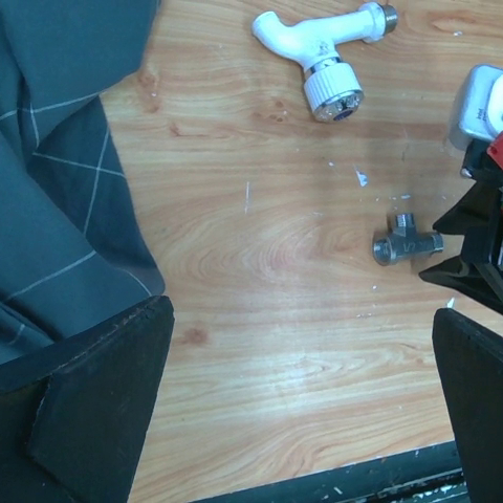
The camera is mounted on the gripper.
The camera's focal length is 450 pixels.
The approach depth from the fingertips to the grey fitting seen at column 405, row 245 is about 14.8 centimeters.
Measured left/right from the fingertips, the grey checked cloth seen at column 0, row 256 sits 15.6 centimeters to the left.
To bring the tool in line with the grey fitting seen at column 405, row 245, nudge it right.
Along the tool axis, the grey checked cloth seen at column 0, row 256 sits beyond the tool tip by 6.3 centimeters.
